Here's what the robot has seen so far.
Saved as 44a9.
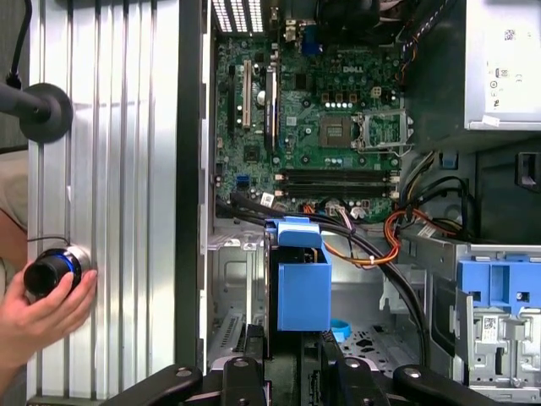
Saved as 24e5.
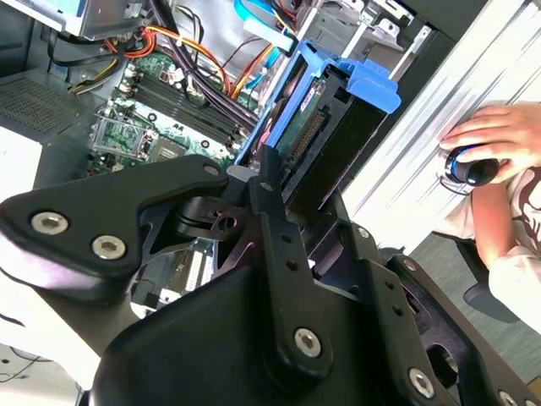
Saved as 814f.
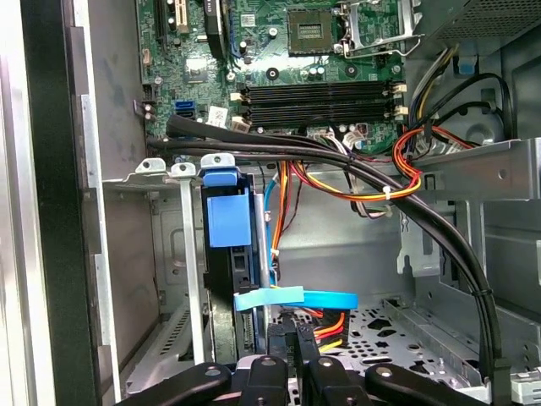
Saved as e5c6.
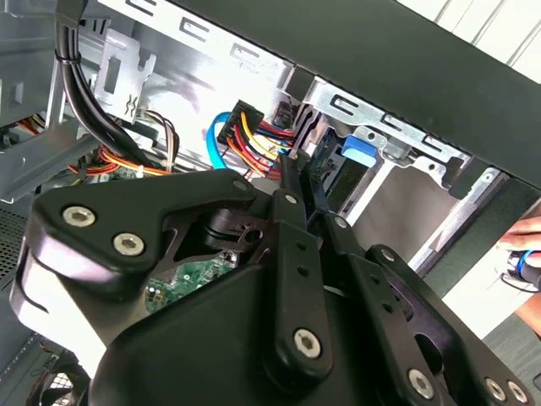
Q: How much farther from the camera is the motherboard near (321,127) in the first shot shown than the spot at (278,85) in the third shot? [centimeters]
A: 13.5 cm
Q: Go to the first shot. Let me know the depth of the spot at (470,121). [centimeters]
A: 30.1 cm
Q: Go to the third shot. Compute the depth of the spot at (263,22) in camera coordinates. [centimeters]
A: 31.0 cm
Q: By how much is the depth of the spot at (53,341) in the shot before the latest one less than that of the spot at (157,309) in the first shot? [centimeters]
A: 31.5 cm
